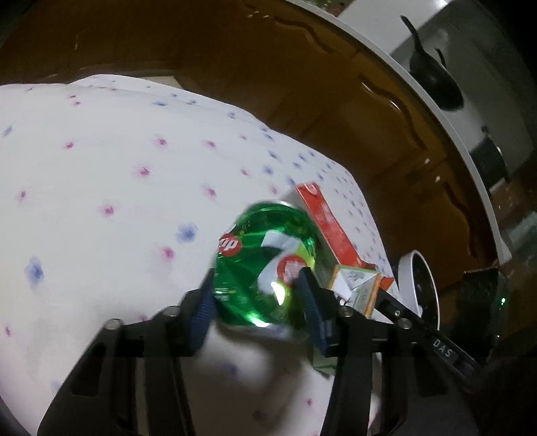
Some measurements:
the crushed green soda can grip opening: 47 millimeters
